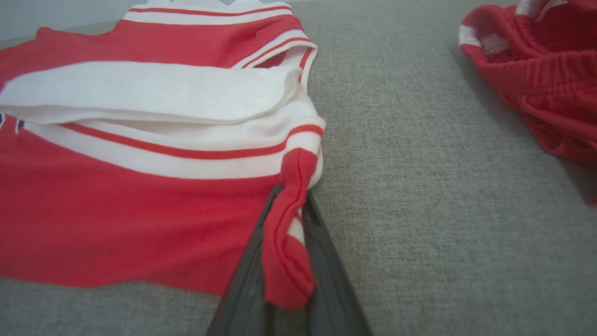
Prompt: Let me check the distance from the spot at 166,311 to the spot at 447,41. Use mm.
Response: 236

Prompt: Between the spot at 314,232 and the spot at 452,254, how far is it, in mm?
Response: 54

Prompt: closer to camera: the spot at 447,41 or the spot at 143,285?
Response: spot at 143,285

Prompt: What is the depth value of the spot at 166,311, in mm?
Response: 80

